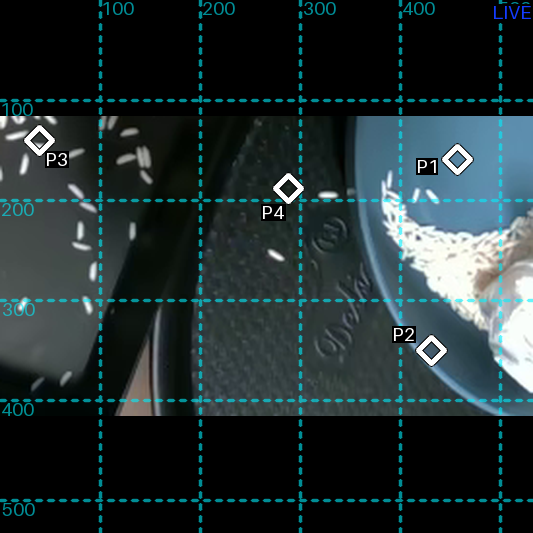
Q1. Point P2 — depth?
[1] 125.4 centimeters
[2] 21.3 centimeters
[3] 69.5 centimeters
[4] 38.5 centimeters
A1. [2]

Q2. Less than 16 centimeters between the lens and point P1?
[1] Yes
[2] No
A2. [2]

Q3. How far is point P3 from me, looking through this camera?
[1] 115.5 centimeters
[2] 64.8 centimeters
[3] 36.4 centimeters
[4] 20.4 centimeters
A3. [4]

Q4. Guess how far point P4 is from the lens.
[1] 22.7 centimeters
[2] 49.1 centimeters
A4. [1]

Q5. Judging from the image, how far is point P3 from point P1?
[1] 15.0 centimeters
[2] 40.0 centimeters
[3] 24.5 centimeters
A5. [1]

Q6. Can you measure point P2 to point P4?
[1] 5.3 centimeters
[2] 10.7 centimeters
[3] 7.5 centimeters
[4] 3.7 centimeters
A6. [3]

